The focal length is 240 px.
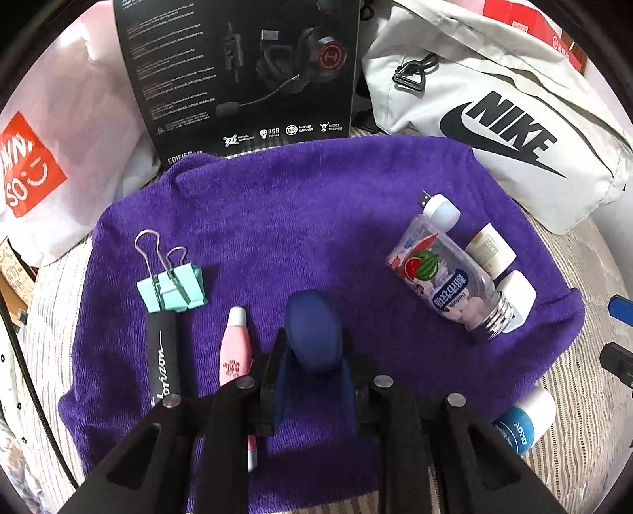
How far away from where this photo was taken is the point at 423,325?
0.132 metres

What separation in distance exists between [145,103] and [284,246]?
0.634 feet

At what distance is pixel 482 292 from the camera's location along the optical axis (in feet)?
0.350

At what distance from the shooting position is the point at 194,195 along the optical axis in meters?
0.160

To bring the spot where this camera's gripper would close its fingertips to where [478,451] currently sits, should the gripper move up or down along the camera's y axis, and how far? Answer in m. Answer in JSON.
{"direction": "down", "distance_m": 0.018}

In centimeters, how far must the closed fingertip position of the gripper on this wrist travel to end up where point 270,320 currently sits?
2.6

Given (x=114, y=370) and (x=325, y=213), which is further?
(x=325, y=213)

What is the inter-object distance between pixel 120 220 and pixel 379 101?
273mm

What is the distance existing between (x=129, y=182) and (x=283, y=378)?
0.241 m

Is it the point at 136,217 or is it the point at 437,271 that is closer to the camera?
the point at 437,271

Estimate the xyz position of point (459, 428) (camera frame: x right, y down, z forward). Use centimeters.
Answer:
(4.3, 4.5, 5.1)

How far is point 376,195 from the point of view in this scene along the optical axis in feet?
0.600

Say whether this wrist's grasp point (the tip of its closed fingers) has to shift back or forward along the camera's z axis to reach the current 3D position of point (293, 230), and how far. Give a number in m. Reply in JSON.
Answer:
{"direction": "forward", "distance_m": 0.035}

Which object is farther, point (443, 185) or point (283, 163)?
point (443, 185)

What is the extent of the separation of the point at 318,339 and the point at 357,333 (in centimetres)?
4.2

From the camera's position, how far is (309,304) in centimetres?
10.2

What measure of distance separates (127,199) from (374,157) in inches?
8.08

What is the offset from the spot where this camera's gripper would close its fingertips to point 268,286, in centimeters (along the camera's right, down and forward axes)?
(-2.7, -2.8, 1.4)

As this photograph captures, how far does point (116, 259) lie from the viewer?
13.6 cm

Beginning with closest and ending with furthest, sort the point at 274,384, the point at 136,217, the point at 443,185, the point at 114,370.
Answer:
the point at 274,384 → the point at 114,370 → the point at 136,217 → the point at 443,185

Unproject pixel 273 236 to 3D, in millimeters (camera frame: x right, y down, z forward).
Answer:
(-27, -26, 163)

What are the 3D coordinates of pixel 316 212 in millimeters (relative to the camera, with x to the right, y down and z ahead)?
(3, -45, 174)

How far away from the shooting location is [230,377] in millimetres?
106

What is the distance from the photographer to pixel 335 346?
0.095 m

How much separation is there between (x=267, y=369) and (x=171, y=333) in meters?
0.070

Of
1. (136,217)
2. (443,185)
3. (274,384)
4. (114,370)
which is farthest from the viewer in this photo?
(443,185)

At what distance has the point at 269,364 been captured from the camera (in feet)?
0.289
